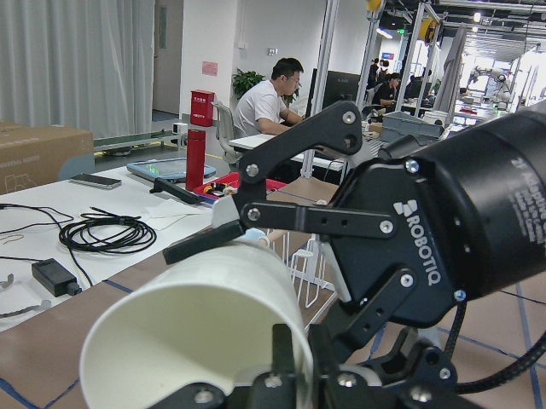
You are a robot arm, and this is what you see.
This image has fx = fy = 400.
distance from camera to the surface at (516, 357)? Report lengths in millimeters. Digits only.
670
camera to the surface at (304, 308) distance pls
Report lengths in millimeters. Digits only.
720
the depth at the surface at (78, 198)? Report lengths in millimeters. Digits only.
1252
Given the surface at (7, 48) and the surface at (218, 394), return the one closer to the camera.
surface at (218, 394)
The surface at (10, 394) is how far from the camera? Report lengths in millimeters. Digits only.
475
